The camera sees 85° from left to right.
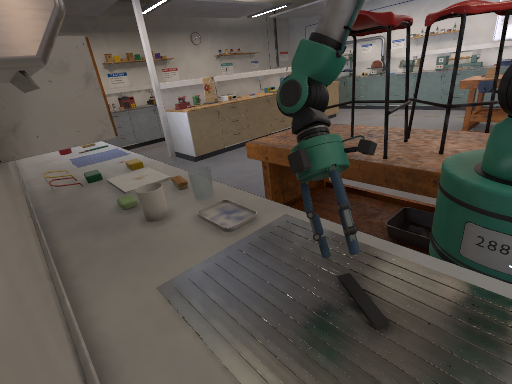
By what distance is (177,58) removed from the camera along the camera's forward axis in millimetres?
7159

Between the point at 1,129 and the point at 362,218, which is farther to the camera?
the point at 362,218

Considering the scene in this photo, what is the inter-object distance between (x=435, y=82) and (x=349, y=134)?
5.829 meters

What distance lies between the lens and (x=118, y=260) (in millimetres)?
695

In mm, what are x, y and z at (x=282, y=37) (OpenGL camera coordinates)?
(881, 5134, -9315)

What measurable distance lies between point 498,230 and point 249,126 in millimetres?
4930

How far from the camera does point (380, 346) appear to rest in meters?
0.410

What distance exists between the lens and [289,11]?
7078mm

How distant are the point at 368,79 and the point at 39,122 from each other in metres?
8.061

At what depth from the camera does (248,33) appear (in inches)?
330.76

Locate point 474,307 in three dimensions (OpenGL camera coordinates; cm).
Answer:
(35.1, -18.5, -45.0)

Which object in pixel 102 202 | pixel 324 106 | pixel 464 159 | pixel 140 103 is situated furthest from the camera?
pixel 140 103

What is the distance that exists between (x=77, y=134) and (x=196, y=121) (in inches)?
155.18

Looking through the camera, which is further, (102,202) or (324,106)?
(102,202)

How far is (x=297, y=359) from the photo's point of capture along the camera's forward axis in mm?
406

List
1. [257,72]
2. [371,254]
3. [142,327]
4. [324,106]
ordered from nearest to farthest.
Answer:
1. [142,327]
2. [324,106]
3. [371,254]
4. [257,72]

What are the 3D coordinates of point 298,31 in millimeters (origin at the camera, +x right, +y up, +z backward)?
(1395, 5266, -9198)

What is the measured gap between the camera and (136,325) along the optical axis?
19.67 inches

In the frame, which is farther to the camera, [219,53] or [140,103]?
[219,53]

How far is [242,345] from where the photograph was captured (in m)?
0.434

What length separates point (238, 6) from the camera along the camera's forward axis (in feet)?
19.346

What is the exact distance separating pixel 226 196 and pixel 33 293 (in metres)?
0.713

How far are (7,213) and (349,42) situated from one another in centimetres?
921.6
